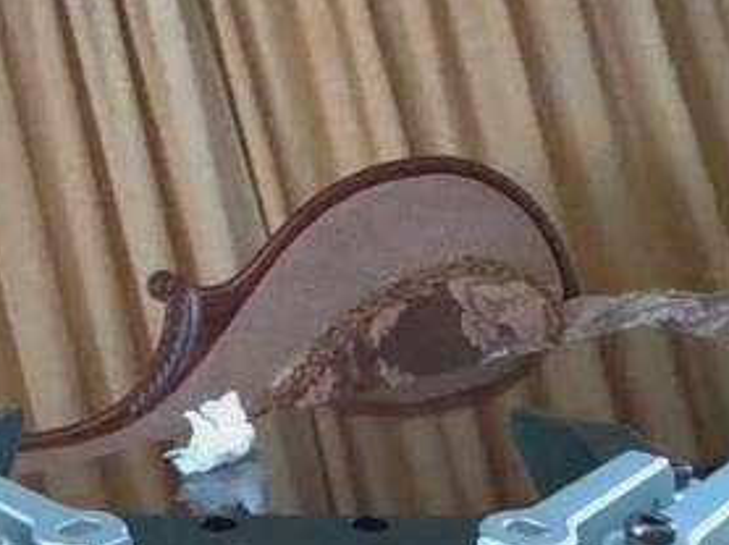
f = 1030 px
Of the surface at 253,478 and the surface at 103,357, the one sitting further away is the surface at 103,357.
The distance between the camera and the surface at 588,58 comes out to two hundred seventy-four centimetres.
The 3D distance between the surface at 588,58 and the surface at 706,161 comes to thirty-nine centimetres.
